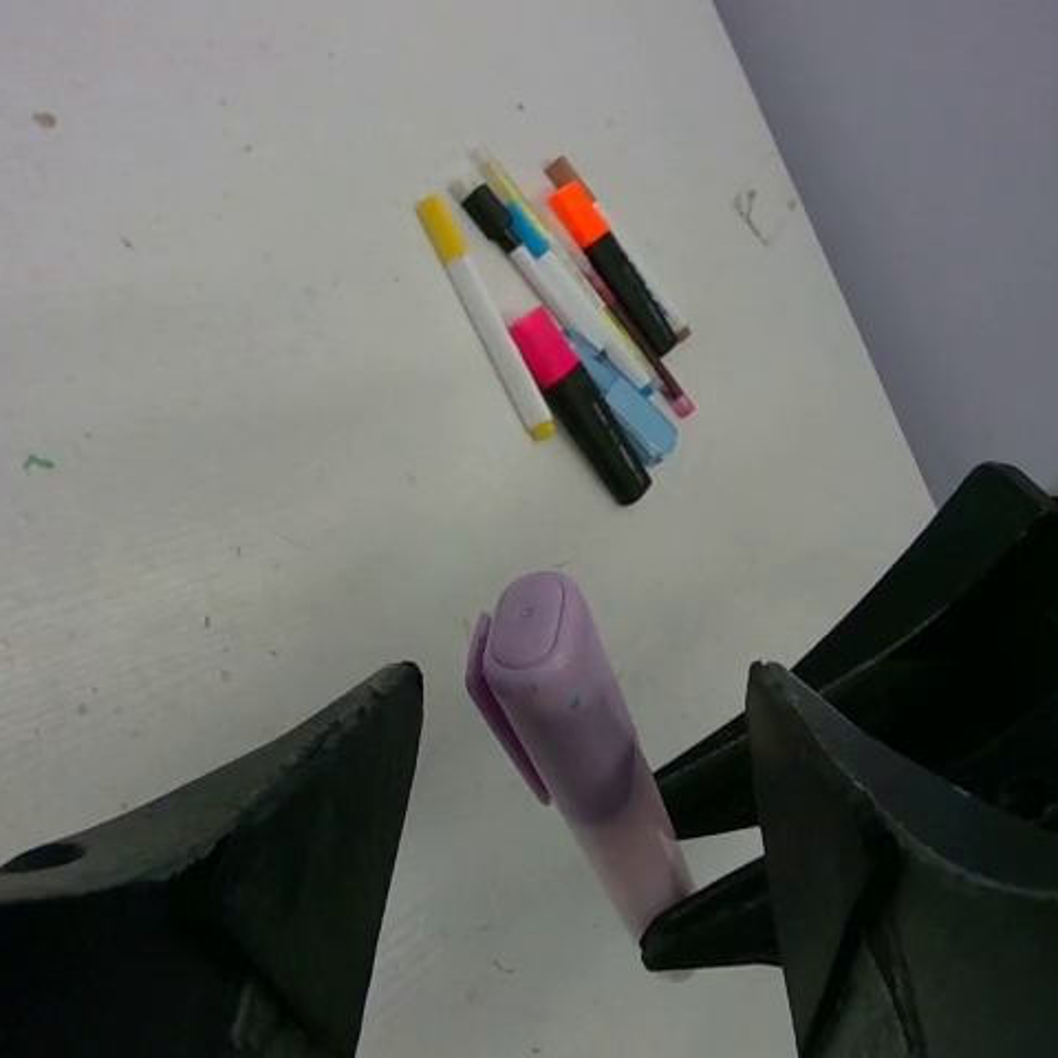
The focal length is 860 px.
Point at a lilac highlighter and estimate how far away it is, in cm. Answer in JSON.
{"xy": [543, 684], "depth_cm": 13.0}
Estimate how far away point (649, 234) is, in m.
0.52
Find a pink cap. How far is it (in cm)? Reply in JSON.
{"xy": [547, 353], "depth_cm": 40.5}
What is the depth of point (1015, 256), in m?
0.66
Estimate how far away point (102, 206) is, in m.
0.30
